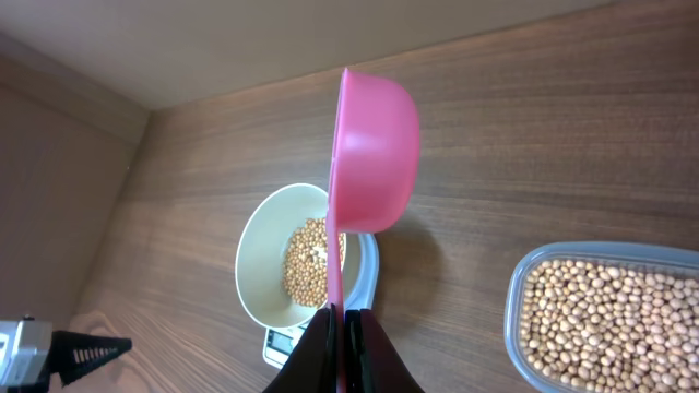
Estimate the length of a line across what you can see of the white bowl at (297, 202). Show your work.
Real size ≈ 16.5 cm
Opposite edges: (271, 328), (286, 186)
Size in the image = √((286 - 271)² + (328 - 186)²) = 143 px
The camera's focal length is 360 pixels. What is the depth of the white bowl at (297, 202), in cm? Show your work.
Distance from the camera = focal length · real size / size in the image = 360 · 16.5 / 143 = 41.5 cm
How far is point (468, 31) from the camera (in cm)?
47.7
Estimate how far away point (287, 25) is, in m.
0.54
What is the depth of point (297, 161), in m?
0.60
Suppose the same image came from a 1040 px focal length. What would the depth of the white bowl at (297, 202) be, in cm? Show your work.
Distance from the camera = focal length · real size / size in the image = 1040 · 16.5 / 143 = 120.0 cm
